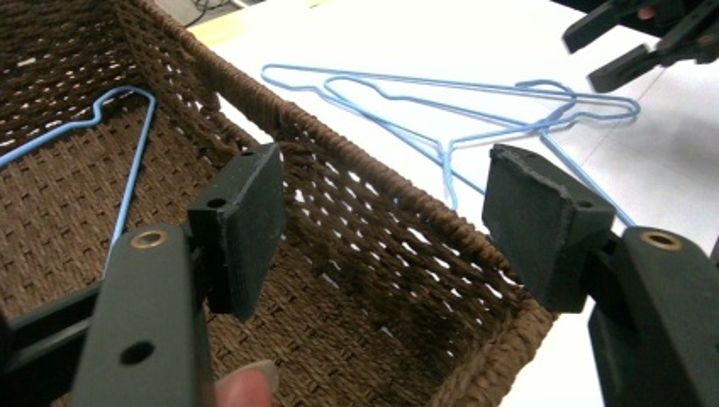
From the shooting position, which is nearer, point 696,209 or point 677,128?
point 696,209

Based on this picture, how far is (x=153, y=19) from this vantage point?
24.8 centimetres

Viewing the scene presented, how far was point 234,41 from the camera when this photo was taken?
0.43 metres

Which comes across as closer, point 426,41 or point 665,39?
point 665,39

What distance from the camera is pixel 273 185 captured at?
0.342ft

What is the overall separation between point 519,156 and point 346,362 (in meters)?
0.16

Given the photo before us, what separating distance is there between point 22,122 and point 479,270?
37.4 cm

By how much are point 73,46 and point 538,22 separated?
20.77 inches

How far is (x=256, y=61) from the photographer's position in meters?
0.41

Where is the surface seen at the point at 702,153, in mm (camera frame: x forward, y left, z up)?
(345, -324, 47)

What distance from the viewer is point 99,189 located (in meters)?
0.28

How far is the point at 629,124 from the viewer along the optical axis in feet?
1.21

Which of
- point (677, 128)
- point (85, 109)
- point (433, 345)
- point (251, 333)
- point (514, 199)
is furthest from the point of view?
point (677, 128)

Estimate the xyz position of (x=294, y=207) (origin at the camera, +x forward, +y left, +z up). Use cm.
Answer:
(22.7, 4.0, -0.2)

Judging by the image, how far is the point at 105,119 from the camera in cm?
33.3

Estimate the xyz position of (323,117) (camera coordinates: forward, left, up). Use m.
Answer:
(0.353, 0.035, 0.082)

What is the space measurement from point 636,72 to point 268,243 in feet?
1.03

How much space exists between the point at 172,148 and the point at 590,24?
0.38m

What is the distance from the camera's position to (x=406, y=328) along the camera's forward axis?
0.21m

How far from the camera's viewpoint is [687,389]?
4.7cm

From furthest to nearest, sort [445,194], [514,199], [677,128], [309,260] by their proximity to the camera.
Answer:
[677,128], [445,194], [309,260], [514,199]

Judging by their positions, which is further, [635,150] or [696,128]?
[696,128]

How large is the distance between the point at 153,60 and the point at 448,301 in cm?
28.6
